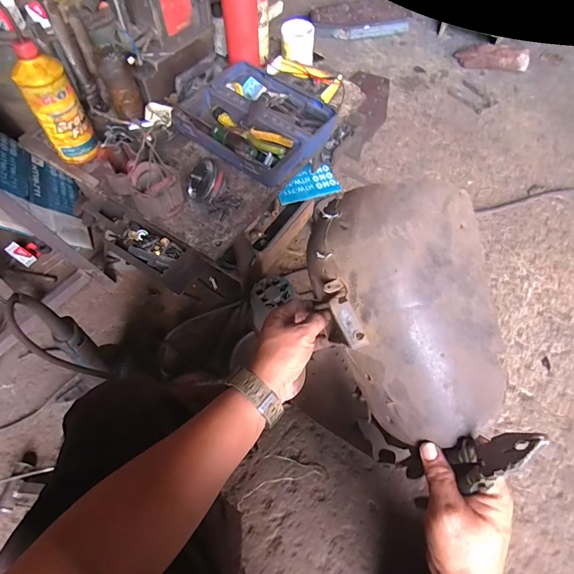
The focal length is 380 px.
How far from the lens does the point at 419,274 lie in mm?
358

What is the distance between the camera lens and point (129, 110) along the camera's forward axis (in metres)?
0.855

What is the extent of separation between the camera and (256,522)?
750 millimetres

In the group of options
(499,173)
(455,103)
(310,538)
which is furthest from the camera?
(455,103)

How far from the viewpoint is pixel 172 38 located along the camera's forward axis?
0.875 meters

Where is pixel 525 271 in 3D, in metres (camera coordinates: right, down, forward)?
(0.660, -0.044, 1.060)

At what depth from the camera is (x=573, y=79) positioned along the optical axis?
61.48 inches

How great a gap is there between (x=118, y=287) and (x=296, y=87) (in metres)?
0.677

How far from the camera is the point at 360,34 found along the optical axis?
65.71 inches

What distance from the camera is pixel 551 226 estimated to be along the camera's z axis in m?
1.144

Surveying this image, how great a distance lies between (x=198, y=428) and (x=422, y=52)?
1.888 metres

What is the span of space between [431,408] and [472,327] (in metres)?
0.086

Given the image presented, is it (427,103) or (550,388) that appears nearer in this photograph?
(550,388)

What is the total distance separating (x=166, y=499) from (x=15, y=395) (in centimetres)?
73.0

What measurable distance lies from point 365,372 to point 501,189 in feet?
3.590

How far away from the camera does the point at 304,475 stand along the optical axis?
2.598ft

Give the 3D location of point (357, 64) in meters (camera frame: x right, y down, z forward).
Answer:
(0.293, -0.923, 1.589)

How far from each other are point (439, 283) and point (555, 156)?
4.247 ft

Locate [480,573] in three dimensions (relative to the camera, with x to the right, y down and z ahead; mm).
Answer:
(161, 238, 318)

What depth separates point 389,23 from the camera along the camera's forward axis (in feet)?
5.450

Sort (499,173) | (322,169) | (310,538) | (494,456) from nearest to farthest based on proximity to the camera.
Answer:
(494,456) → (310,538) → (322,169) → (499,173)

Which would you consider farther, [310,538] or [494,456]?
[310,538]

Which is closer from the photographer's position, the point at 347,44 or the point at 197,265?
the point at 197,265
